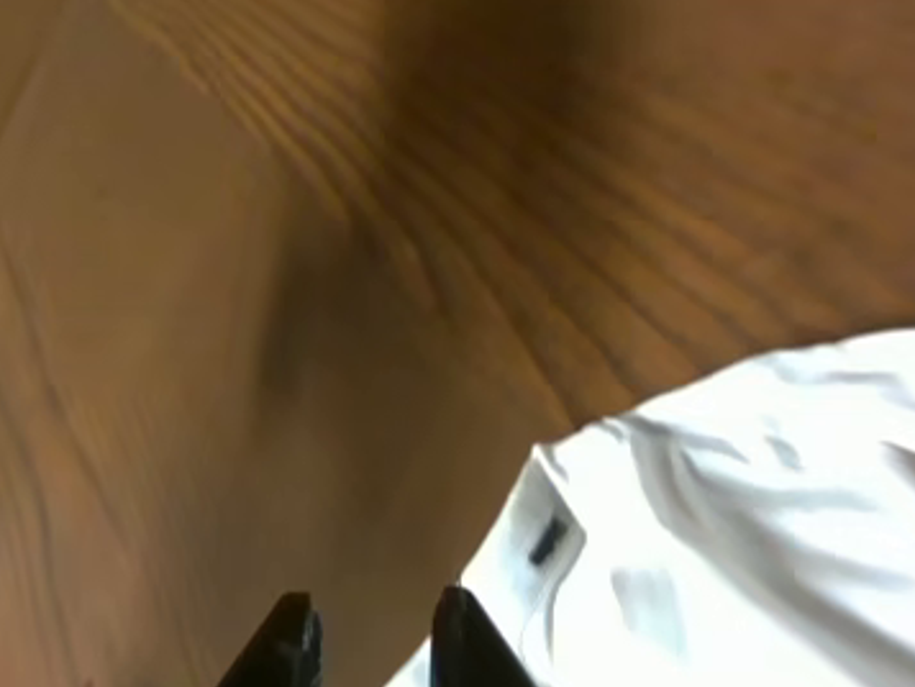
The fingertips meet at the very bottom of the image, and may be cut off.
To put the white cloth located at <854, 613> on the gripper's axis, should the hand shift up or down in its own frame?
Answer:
To aim directly at the white cloth located at <854, 613>, the end effector must shift, in its own frame, down.
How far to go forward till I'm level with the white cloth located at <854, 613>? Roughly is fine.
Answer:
The white cloth located at <854, 613> is 6 cm ahead.
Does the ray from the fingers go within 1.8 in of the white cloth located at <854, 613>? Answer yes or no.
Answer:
No
